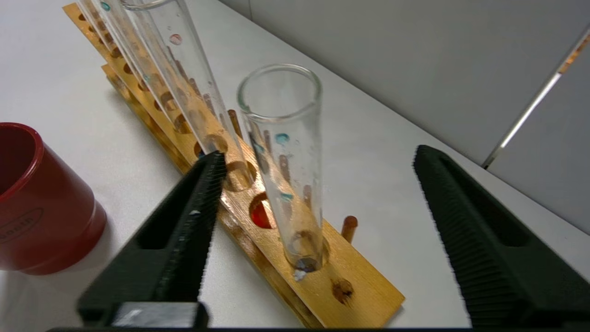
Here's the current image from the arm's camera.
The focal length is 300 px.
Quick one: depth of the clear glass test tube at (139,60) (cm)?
15.3
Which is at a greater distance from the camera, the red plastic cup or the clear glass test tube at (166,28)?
red plastic cup
